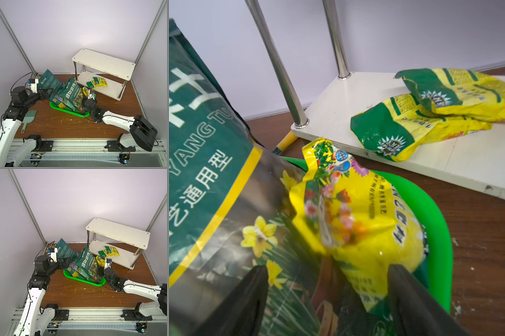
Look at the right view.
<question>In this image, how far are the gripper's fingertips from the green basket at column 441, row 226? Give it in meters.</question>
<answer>0.121</answer>
